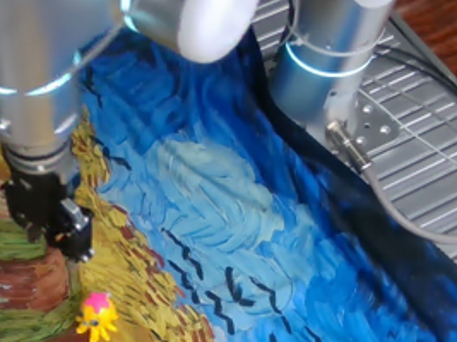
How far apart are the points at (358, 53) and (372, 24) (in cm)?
5.1
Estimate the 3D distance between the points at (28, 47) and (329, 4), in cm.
49.0
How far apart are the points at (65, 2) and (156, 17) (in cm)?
7.8
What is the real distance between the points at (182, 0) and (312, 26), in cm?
44.1
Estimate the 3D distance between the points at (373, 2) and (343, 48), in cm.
8.0
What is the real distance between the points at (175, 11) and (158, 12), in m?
0.017
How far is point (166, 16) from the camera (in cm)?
65.5
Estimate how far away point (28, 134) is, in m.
0.739
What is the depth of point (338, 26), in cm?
100.2
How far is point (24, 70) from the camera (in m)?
0.673
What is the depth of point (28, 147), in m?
0.755
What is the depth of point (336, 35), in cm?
101.5
